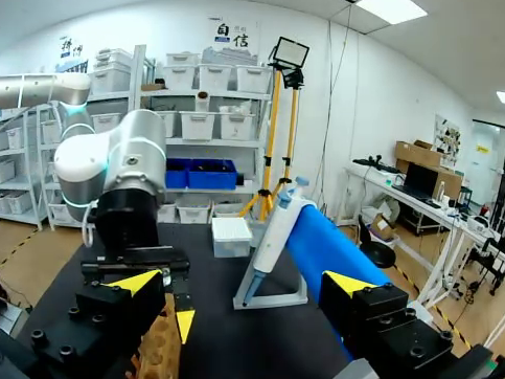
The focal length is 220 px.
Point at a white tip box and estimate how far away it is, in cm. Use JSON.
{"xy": [230, 233], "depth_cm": 60.6}
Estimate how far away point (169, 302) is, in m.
0.320
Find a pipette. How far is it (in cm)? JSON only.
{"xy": [272, 240], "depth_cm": 29.0}
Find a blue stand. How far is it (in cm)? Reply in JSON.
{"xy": [334, 260], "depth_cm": 19.5}
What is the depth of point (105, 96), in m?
1.505
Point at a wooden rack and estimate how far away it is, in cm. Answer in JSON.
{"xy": [155, 371], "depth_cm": 19.5}
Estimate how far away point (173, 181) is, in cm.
181.3
